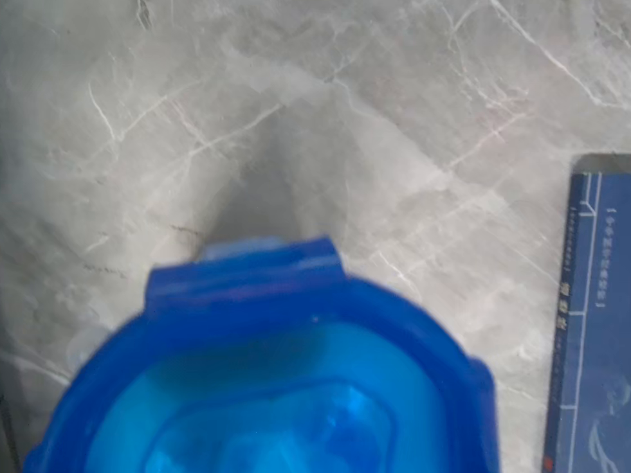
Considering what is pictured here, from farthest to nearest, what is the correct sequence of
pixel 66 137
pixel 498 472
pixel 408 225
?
pixel 408 225 → pixel 66 137 → pixel 498 472

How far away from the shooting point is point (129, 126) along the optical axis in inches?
7.80

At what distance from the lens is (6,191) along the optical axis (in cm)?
18.9

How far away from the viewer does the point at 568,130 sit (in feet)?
0.799

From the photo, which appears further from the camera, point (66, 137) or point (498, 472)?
point (66, 137)

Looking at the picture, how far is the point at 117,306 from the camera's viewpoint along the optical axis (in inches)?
8.00

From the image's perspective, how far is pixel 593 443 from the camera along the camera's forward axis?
0.819ft

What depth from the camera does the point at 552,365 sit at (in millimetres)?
253

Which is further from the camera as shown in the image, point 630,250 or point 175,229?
point 630,250

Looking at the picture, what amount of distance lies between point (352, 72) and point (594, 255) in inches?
6.04

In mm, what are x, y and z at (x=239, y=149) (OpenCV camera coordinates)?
(-37, -39, 210)

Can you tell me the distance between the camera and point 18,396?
0.196 meters

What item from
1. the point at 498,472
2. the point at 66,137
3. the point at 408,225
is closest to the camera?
the point at 498,472

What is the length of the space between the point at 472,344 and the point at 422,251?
5.6cm

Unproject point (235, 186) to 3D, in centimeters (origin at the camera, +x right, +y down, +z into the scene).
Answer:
(-4.0, -2.3, 21.1)

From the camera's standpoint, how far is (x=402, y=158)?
22.7 cm

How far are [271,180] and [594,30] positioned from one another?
179 millimetres

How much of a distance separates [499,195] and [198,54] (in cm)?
16.5

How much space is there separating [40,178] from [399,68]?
17.9cm

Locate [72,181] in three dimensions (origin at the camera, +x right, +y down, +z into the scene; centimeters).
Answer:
(-11.5, -2.4, 19.5)

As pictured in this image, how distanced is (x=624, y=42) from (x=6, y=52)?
0.303 meters

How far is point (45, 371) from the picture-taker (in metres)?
0.198

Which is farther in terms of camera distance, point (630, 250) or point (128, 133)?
point (630, 250)
